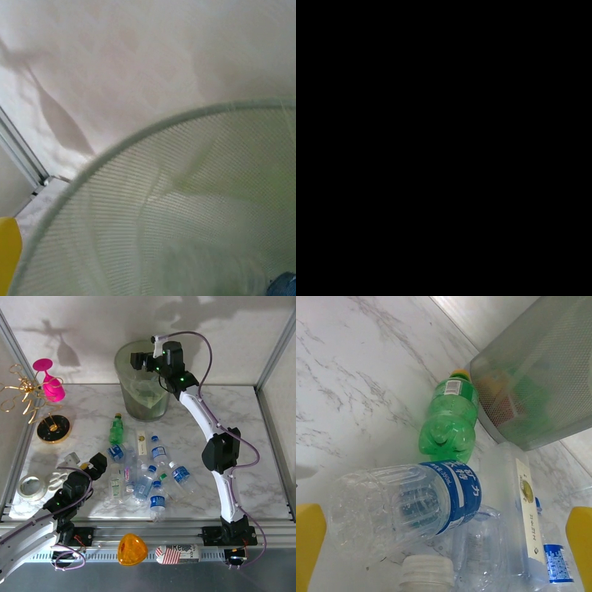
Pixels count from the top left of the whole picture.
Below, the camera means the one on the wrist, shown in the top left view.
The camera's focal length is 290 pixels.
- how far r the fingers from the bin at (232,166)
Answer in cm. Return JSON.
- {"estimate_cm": 18.0}
